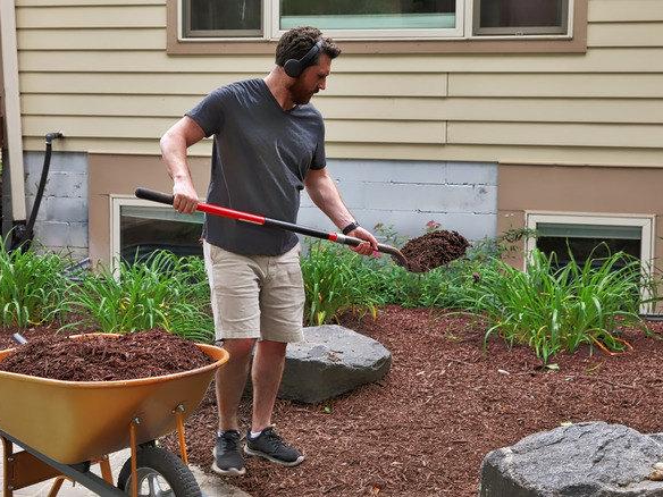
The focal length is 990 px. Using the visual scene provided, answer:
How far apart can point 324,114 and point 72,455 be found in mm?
4733

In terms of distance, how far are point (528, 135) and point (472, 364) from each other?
2.36 metres

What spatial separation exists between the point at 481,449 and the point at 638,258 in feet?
10.9

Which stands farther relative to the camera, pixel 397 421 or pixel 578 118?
pixel 578 118

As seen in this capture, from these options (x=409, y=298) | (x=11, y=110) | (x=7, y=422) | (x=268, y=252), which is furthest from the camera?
(x=11, y=110)

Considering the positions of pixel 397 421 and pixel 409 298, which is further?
pixel 409 298

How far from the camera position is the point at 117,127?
25.6 ft

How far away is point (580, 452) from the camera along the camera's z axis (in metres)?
3.26

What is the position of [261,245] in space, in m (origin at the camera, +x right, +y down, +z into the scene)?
(-0.28, -0.01, 3.91)

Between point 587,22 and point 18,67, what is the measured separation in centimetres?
444

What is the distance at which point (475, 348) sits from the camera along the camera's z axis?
5.55 m

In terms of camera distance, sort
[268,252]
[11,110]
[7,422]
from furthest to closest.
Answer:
[11,110], [268,252], [7,422]

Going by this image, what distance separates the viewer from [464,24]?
7052mm

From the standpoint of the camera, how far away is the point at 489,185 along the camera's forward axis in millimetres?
7206

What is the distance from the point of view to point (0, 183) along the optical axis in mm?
11015

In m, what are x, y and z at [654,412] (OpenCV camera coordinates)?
(1.46, 0.74, 4.51)

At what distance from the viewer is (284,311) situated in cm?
407

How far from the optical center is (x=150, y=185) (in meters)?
7.80

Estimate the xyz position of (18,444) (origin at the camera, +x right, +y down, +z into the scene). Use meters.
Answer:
(-1.02, 0.64, 3.20)

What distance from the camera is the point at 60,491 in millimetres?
3866

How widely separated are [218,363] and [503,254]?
4.33 m

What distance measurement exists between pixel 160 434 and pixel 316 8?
494 cm

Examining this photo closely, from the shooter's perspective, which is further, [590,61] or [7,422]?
[590,61]
